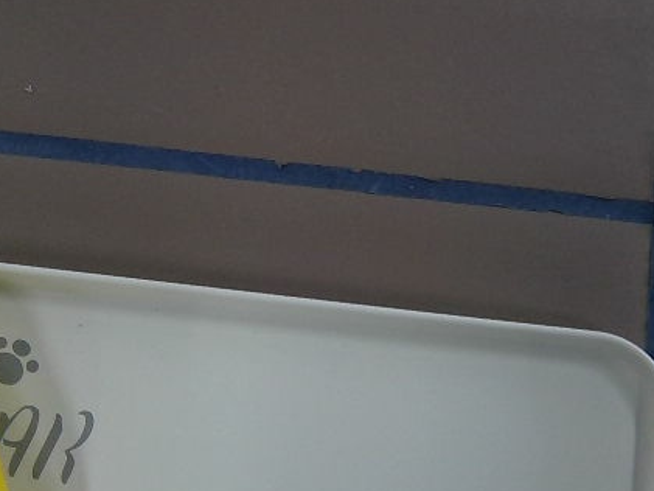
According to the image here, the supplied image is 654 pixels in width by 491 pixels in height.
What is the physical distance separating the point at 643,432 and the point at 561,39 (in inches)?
6.77

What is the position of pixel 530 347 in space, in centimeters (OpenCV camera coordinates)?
(8.4, 4.2, 30.0)

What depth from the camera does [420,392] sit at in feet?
0.97

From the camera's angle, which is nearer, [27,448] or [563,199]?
[27,448]

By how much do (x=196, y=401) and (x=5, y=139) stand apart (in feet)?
0.45

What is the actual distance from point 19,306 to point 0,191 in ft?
0.16

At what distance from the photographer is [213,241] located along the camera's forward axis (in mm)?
303

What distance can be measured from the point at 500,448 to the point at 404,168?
124 millimetres

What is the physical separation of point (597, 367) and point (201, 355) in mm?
164

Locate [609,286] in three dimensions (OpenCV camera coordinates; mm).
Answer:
(120, 18, 309)

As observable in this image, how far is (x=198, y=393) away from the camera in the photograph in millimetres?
291

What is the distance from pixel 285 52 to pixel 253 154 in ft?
0.15

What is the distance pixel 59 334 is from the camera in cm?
29.2

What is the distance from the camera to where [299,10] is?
0.32 meters

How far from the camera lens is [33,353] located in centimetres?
29.0

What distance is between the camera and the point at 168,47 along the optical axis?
315mm

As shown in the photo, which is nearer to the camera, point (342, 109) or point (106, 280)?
point (106, 280)

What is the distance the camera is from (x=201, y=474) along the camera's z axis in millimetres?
286

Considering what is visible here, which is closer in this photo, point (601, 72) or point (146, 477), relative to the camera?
point (146, 477)

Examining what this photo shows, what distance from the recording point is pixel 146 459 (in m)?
0.29

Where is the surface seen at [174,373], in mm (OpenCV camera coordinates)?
(-62, 52, 292)
